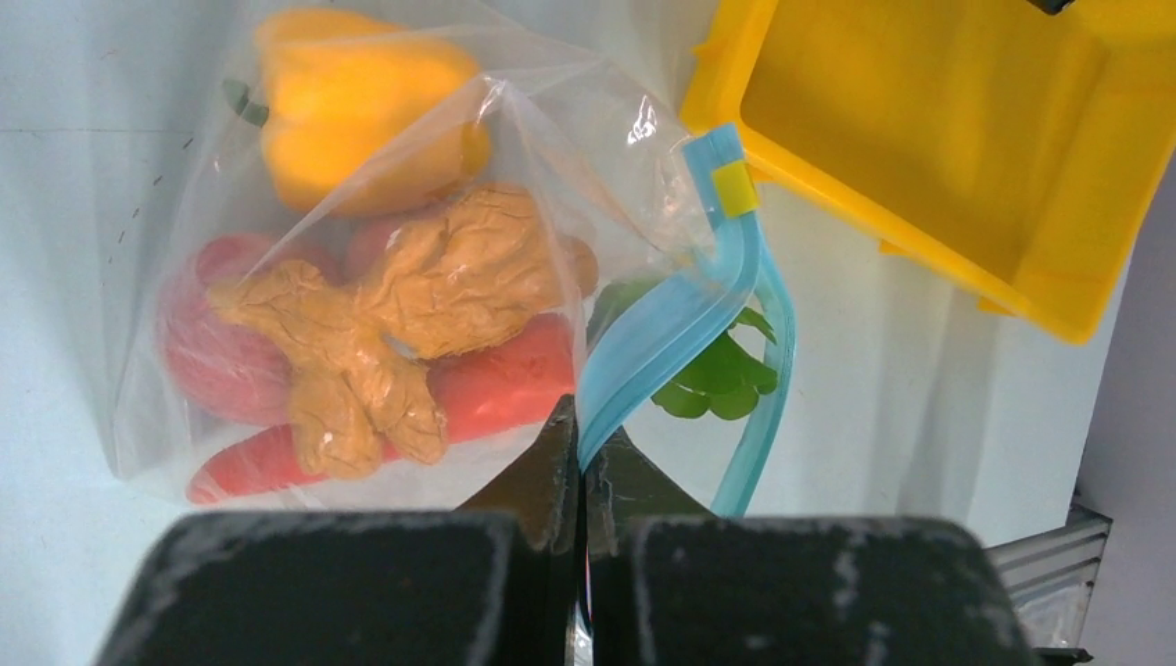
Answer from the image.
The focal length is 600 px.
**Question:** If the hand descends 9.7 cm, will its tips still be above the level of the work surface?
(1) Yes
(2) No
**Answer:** 1

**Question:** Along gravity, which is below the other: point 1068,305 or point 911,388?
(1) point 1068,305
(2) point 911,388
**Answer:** 2

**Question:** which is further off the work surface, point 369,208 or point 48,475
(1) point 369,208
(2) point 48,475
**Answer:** 1

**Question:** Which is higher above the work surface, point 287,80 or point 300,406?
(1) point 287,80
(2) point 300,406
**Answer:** 2

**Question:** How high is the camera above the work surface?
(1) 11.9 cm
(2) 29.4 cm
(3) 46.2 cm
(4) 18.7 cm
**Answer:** 2

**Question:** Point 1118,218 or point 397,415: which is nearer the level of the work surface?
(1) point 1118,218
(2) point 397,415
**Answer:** 1

